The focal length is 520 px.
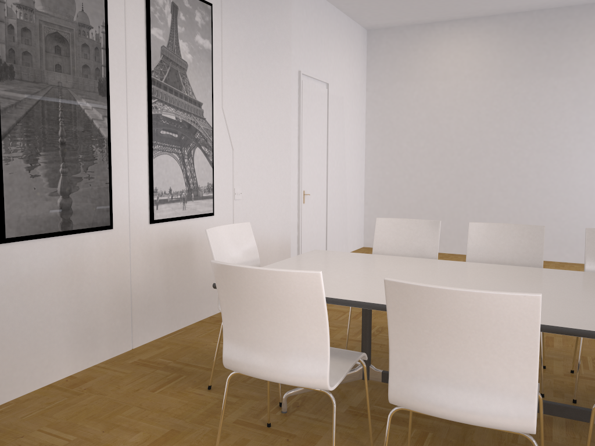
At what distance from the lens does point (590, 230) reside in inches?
126

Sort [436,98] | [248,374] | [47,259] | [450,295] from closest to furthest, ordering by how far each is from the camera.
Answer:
1. [450,295]
2. [248,374]
3. [47,259]
4. [436,98]

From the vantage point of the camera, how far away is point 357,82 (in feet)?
26.1

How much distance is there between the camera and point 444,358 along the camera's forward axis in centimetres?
168

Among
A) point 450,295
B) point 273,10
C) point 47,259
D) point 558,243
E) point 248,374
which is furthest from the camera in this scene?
point 558,243

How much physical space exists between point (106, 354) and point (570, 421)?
2.80 metres

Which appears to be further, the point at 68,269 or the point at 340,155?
the point at 340,155

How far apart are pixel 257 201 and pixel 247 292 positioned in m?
3.19

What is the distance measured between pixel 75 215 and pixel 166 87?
123cm

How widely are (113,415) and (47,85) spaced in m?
1.86

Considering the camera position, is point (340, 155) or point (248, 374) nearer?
point (248, 374)

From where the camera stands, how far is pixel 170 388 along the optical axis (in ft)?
9.90

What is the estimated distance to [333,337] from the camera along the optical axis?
3950 mm

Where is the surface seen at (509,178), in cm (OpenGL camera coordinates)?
(307, 49, -745)

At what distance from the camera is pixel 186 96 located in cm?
405

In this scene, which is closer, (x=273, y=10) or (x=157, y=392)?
(x=157, y=392)

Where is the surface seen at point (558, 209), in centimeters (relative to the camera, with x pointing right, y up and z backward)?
(365, 4, -720)

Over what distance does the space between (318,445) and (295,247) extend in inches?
155

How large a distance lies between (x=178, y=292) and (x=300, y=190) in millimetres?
2546

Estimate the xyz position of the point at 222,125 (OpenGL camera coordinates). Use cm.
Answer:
(-66, 76, -453)

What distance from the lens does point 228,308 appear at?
6.77 feet

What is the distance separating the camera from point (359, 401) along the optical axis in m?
2.86

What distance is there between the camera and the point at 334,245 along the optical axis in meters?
7.40
